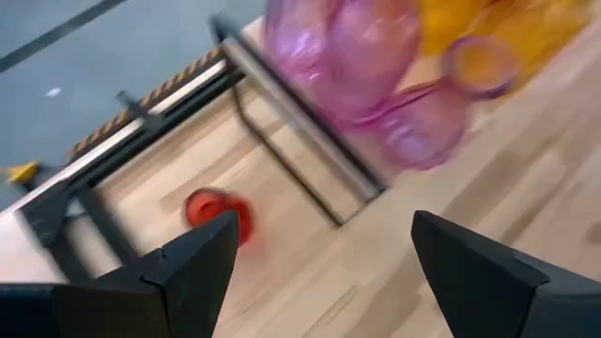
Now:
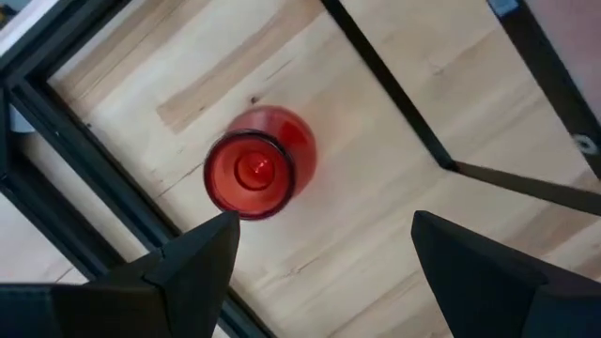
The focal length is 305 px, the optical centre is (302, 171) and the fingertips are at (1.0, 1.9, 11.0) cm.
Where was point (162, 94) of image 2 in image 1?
[164, 191]
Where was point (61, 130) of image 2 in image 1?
[94, 216]
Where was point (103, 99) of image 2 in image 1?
[125, 197]
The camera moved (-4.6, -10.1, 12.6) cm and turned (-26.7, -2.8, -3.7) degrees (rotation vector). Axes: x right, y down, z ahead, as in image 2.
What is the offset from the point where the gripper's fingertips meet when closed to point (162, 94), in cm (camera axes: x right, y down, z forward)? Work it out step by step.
Same point in image 1: (164, 191)
Lens distortion: small
With the camera's turn undone = (164, 191) rotated by (26.7, 2.8, 3.7) degrees = (174, 34)
Parallax in y = 34 − 94 = -60 px
Pixels from centre = 34 − 171 = -137 px
Depth = (focal length × move down − pixels from centre × move ahead) ÷ parallax = (305 × (-10.1) − (-137) × 12.6) ÷ (-60) = (-3080.5 − (-1726.2)) ÷ (-60) = -1354.3 ÷ (-60) = 22.6 cm
Right of the camera = (x − centre x) × depth ÷ focal length = (162 − 302) × 22.6 ÷ 305 = -10.4 cm
Down from the camera = (y − centre y) × depth ÷ focal length = (94 − 171) × 22.6 ÷ 305 = -5.7 cm
From the fingertips = (right, down, depth) − fingertips = (-10.4, -5.7, 22.6) − (1.0, 1.9, 11.0) = (-11.4, -7.6, 11.6) cm
Between the fingers? no
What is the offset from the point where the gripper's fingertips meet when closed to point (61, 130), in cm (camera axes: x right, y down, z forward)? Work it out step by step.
Same point in image 1: (94, 216)
Lens distortion: small
With the camera's turn undone = (94, 216) rotated by (26.7, 2.8, 3.7) degrees = (107, 57)
Parallax in y = 57 − 130 = -73 px
Pixels from centre = 57 − 171 = -114 px
Depth = (focal length × move down − pixels from centre × move ahead) ÷ parallax = (305 × (-10.1) − (-114) × 12.6) ÷ (-73) = (-3080.5 − (-1436.4)) ÷ (-73) = -1644.1 ÷ (-73) = 22.5 cm
Right of the camera ≈ -18.0 cm
Down from the camera ≈ -3.1 cm
From the fingertips = (right, down, depth) − fingertips = (-18.0, -3.1, 22.5) − (1.0, 1.9, 11.0) = (-19.0, -5.0, 11.5) cm
Between the fingers? no
